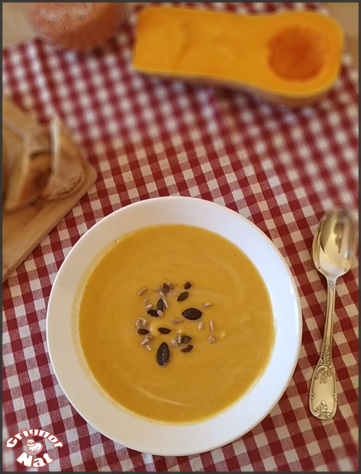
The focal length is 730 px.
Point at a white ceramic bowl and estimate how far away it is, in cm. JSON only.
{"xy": [118, 414], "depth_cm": 63.7}
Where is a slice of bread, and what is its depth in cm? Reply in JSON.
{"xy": [63, 164], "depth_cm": 74.5}
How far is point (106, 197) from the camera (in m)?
0.69
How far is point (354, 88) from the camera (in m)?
0.83
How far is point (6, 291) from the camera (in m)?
0.69
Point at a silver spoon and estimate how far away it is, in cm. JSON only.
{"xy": [332, 268], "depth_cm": 66.7}
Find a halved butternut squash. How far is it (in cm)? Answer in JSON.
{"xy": [242, 51], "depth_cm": 79.6}
